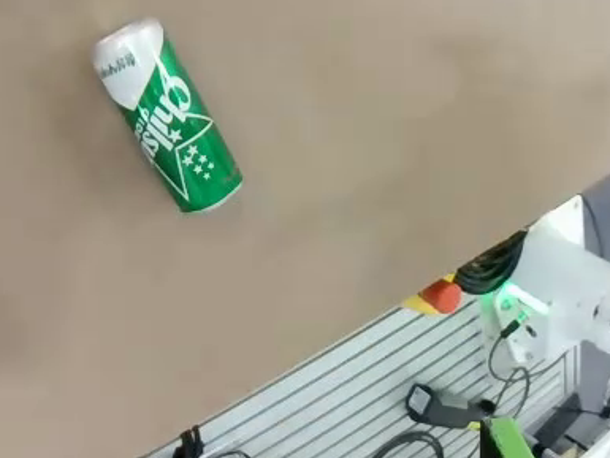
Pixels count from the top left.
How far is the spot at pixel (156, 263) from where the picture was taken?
Around 19 inches.
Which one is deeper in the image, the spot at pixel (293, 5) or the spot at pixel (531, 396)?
The spot at pixel (531, 396).
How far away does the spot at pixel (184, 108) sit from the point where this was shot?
Around 15 inches.
